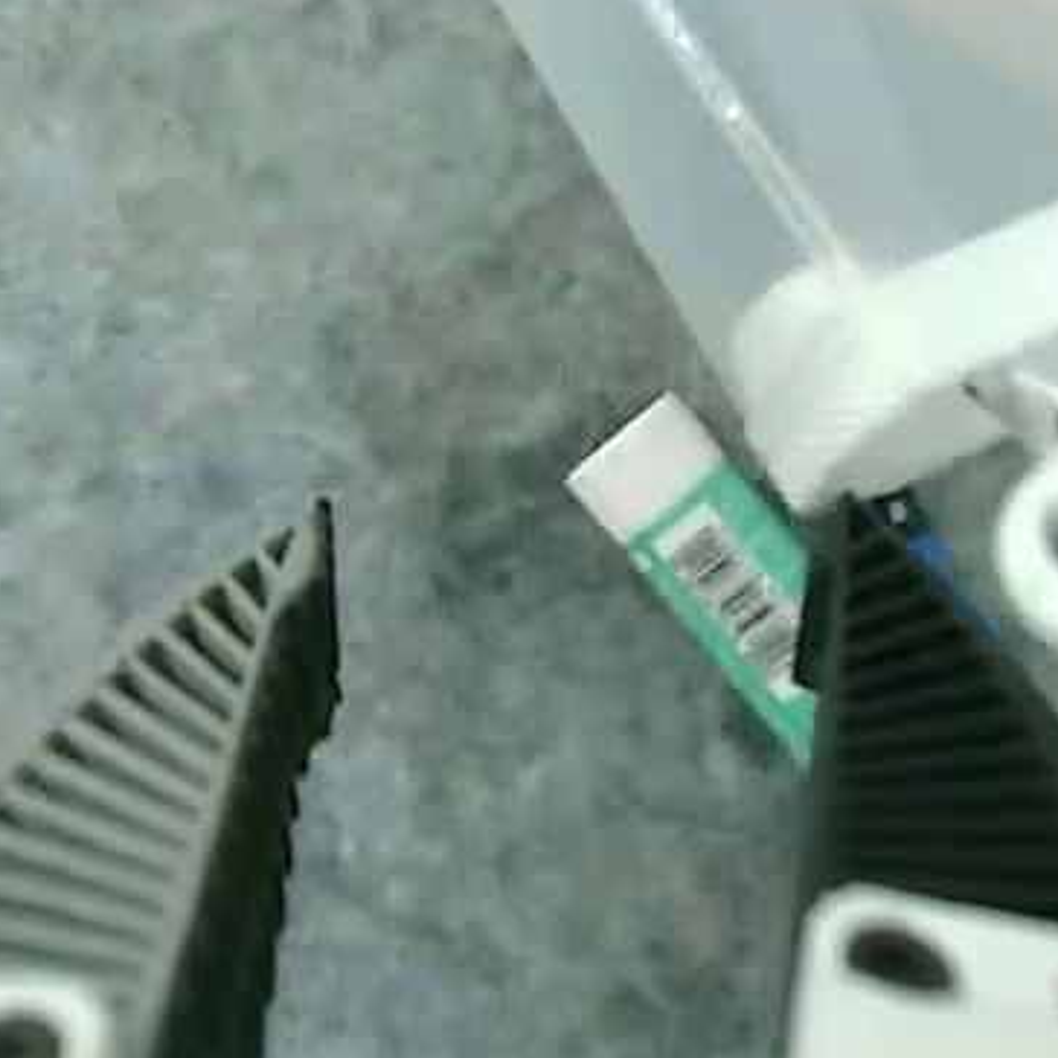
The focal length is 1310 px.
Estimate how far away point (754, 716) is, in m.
0.186
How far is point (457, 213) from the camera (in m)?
0.196
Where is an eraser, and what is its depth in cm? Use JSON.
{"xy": [693, 547], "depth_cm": 17.6}
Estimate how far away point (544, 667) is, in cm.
18.6
